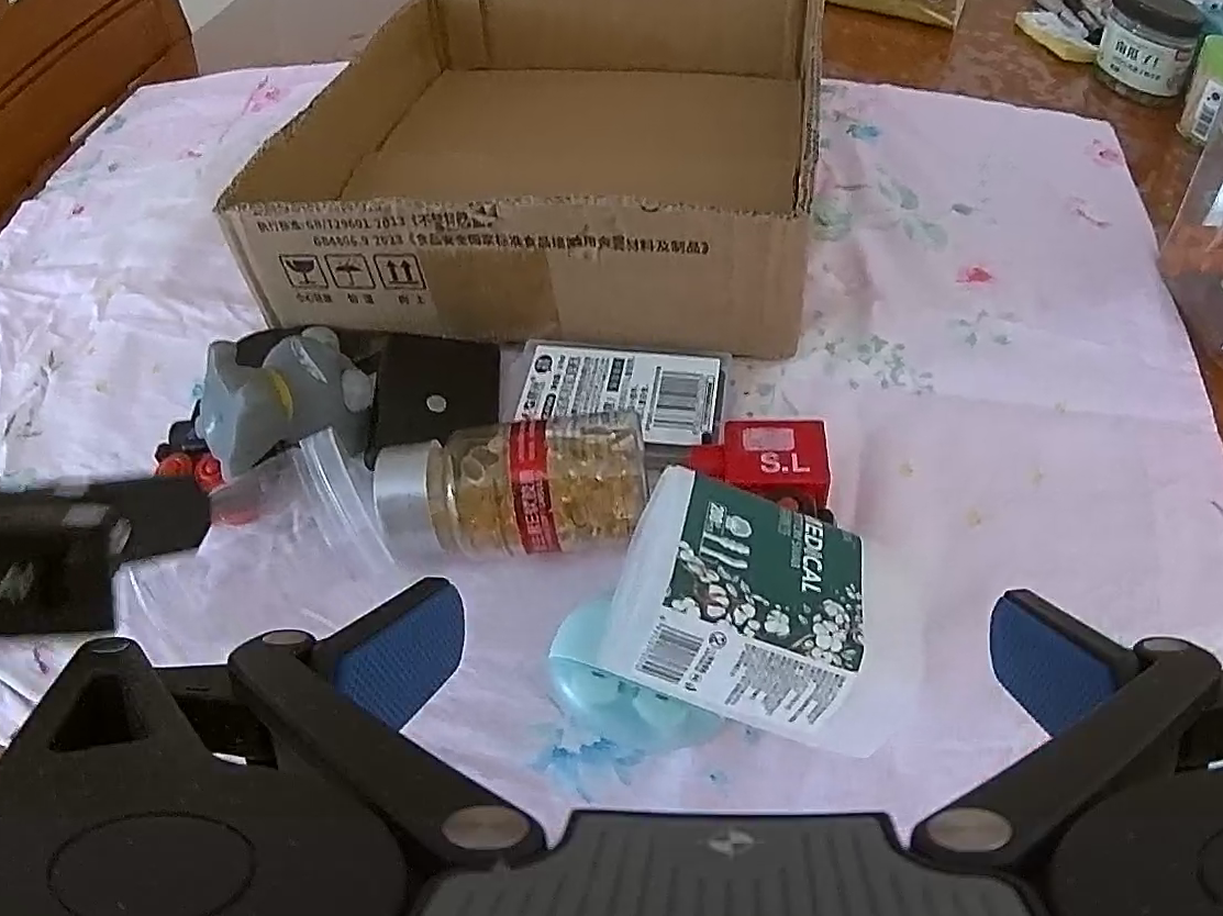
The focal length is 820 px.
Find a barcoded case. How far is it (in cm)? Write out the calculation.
Position in the image: (624, 384)
Edges: (509, 398), (723, 415)
Size in the image = sqrt((723 - 509)^2 + (415 - 398)^2) = 215 px
Real size ≈ 8.9 cm
Distance = focal length * real size / size in the image = 820 * 8.9 / 215 = 33.9 cm
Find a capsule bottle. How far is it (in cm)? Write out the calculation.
Position in the image: (515, 489)
Edges: (505, 424), (515, 555)
Size in the image = sqrt((515 - 505)^2 + (555 - 424)^2) = 131 px
Real size ≈ 4.4 cm
Distance = focal length * real size / size in the image = 820 * 4.4 / 131 = 27.5 cm
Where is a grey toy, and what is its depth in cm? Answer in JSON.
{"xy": [273, 389], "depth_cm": 26.1}
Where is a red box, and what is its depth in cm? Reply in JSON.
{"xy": [771, 454], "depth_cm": 28.4}
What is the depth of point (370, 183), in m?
0.404
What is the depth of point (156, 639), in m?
0.249
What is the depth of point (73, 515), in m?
0.093
